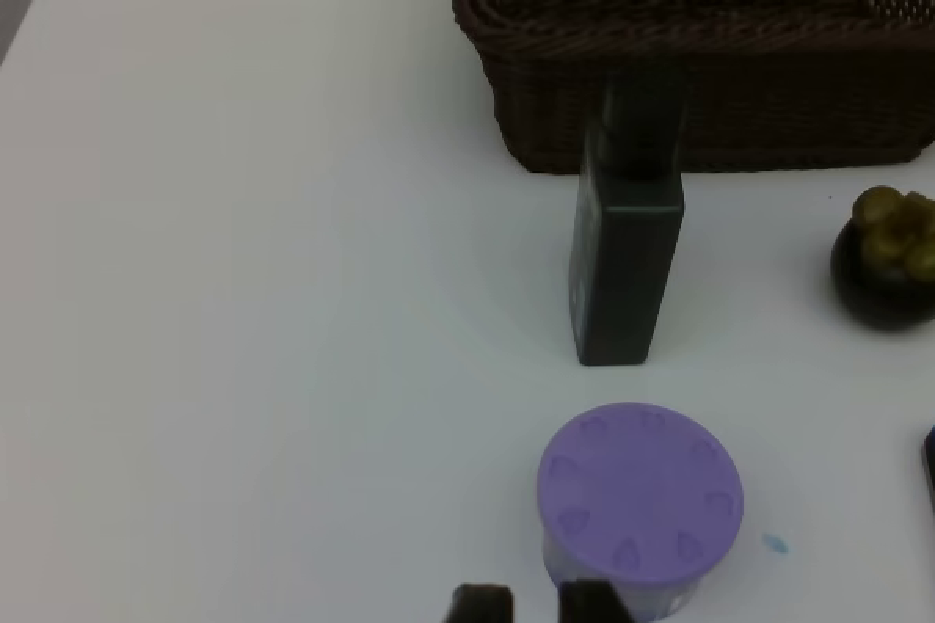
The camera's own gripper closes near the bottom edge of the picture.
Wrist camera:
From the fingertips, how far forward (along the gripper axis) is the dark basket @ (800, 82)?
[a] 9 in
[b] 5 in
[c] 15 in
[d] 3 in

c

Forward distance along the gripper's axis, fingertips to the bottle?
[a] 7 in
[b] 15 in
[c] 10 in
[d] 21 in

c

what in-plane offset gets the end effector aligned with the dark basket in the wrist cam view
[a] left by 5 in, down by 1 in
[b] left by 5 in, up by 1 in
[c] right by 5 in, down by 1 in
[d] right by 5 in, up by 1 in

d

